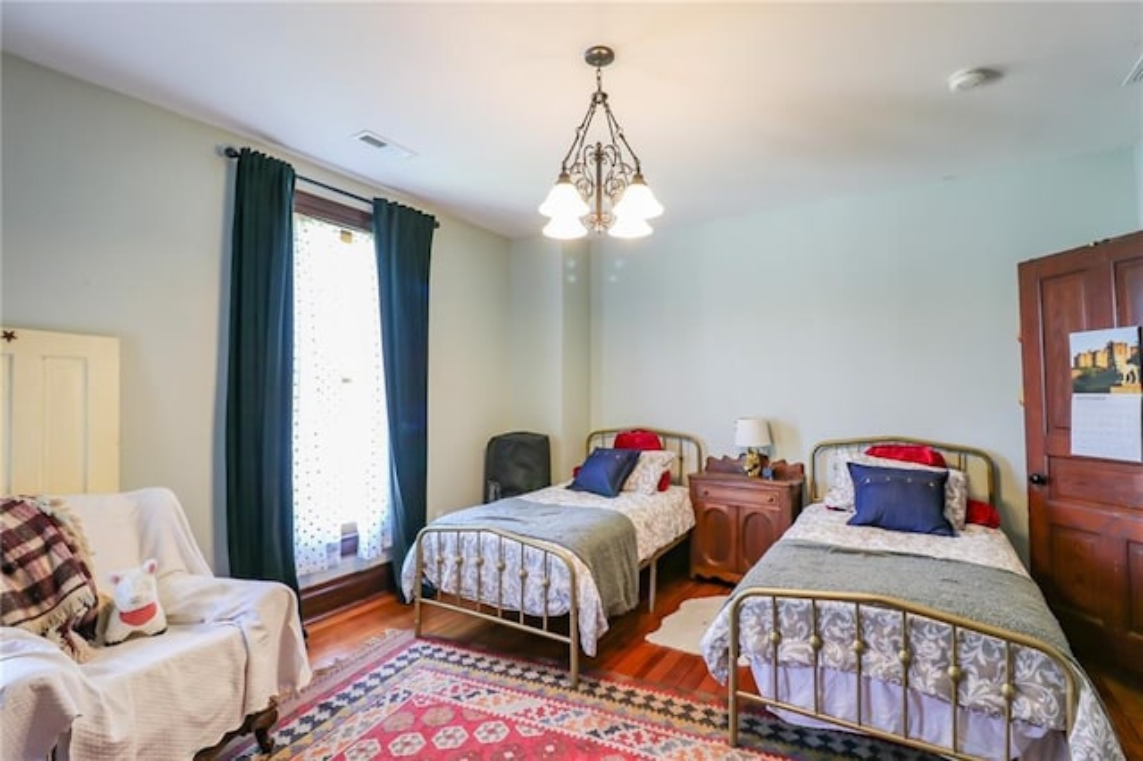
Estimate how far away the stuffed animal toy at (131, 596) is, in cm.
186.7
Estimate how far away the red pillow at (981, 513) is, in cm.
317.2
